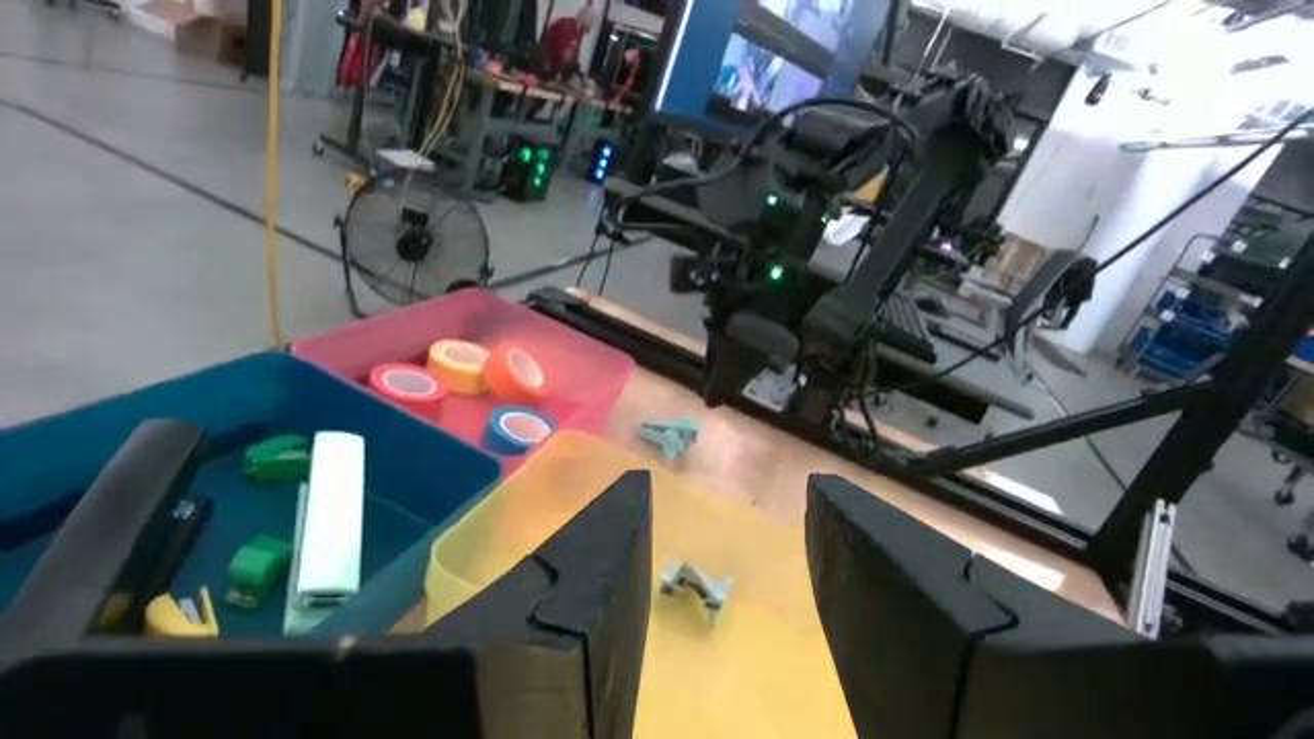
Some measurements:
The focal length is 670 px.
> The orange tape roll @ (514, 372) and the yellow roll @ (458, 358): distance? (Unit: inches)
2.2 inches.
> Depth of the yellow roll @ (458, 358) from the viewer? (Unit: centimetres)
60.6 centimetres.
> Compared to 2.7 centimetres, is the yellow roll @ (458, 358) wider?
Yes.
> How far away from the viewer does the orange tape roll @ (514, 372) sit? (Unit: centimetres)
59.5 centimetres.
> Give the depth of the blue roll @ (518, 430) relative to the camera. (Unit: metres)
0.534 metres.
